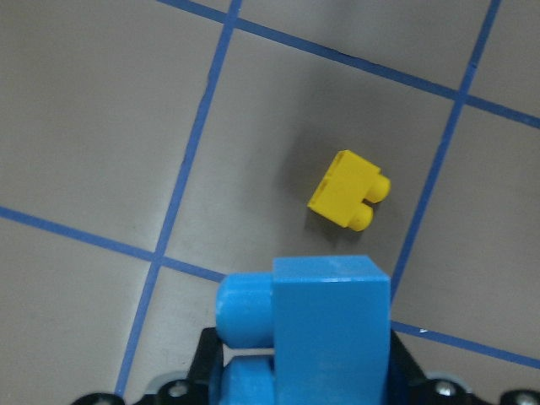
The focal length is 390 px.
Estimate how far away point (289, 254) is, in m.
0.396
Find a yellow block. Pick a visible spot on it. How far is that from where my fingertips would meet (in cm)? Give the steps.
Where the fingertips would meet: at (302, 344), depth ≈ 16.0 cm
Yellow block: at (353, 180), depth ≈ 35.9 cm
Ahead = object depth − fingertip depth = 35.9 − 16.0 = 19.9 cm
Right of the fingertips ≈ 6.2 cm
Down from the fingertips ≈ -7.9 cm
Total distance = √(ahead² + right² + down²) = √(19.9² + 6.2² + (-7.9)²) = 22.3 cm
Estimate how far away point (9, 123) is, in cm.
37.3
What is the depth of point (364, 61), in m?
0.381
